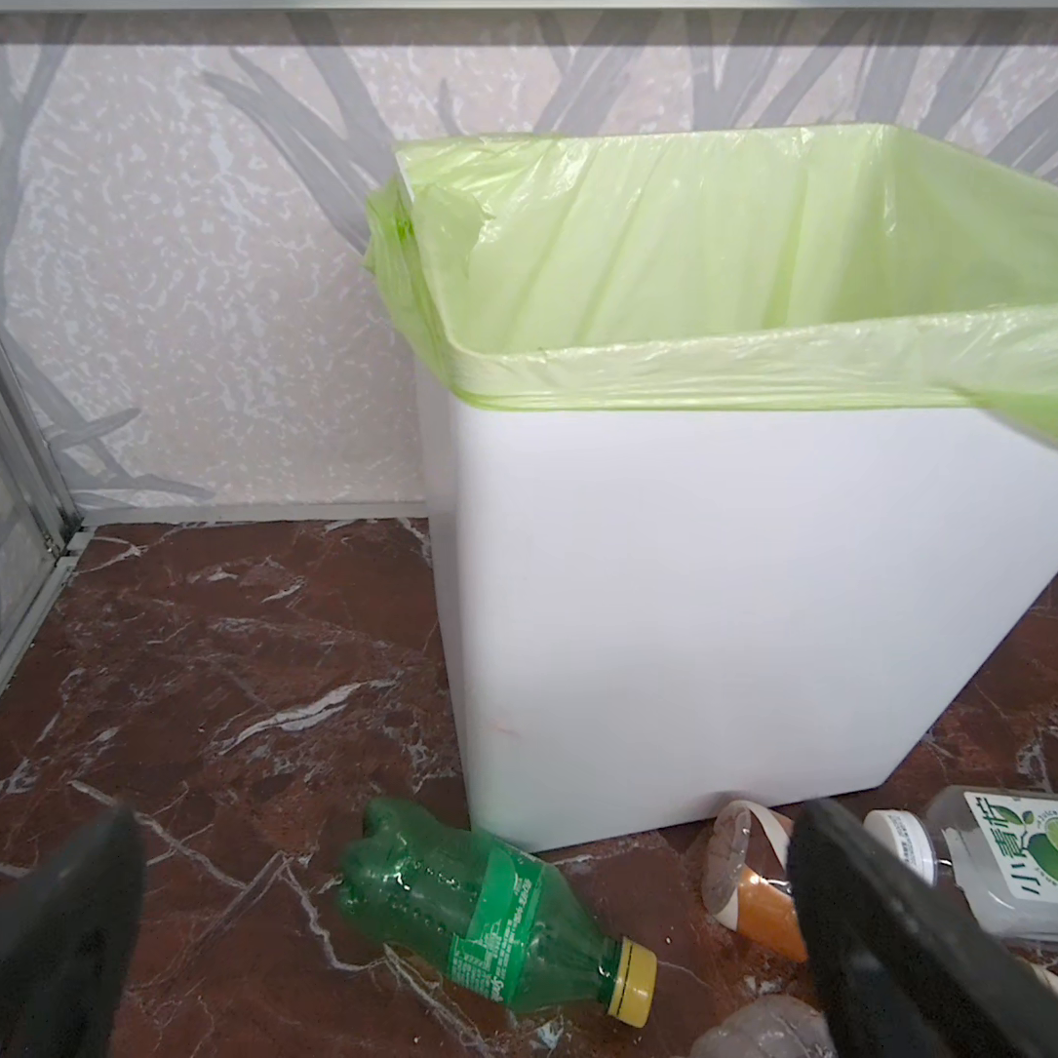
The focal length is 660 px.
Determine the length of the green bottle. I need it in cm. Reply in plain English.
=> I'd guess 15.7 centimeters.
